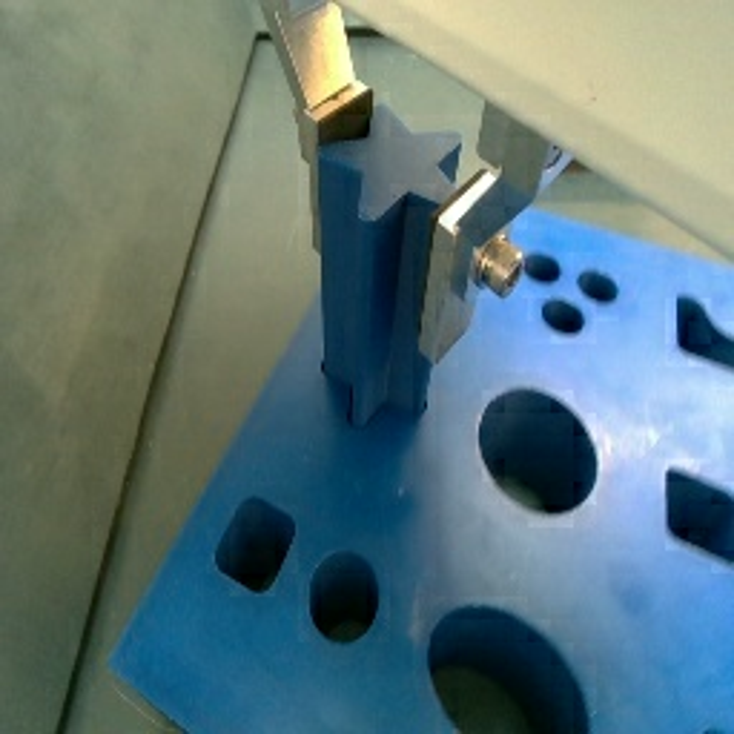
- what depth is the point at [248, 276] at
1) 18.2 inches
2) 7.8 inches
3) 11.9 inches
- 3) 11.9 inches
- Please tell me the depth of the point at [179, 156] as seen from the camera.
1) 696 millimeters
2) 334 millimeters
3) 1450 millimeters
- 2) 334 millimeters
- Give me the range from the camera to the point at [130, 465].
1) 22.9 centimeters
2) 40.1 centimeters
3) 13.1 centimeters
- 1) 22.9 centimeters
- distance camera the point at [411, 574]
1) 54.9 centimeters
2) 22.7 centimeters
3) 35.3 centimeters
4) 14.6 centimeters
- 4) 14.6 centimeters
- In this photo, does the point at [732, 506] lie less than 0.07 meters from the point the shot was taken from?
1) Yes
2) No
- 2) No
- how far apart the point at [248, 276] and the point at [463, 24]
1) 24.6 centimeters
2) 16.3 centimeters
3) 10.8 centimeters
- 1) 24.6 centimeters
